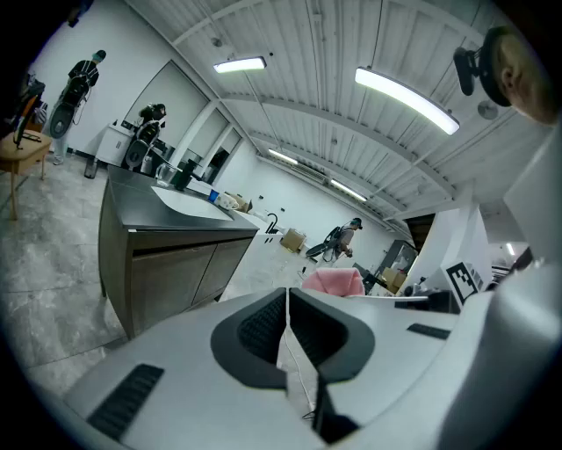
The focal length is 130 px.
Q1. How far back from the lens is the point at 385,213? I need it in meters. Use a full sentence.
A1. The point at 385,213 has a depth from the camera of 3.963 meters.

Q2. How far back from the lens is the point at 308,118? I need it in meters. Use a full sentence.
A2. The point at 308,118 has a depth from the camera of 2.326 meters.

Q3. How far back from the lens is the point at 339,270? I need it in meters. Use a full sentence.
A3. The point at 339,270 has a depth from the camera of 0.168 meters.

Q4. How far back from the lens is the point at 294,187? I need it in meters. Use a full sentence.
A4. The point at 294,187 has a depth from the camera of 5.210 meters.

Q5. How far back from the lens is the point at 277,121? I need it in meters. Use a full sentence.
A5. The point at 277,121 has a depth from the camera of 3.001 meters.

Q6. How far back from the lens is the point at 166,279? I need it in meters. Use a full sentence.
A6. The point at 166,279 has a depth from the camera of 0.358 meters.

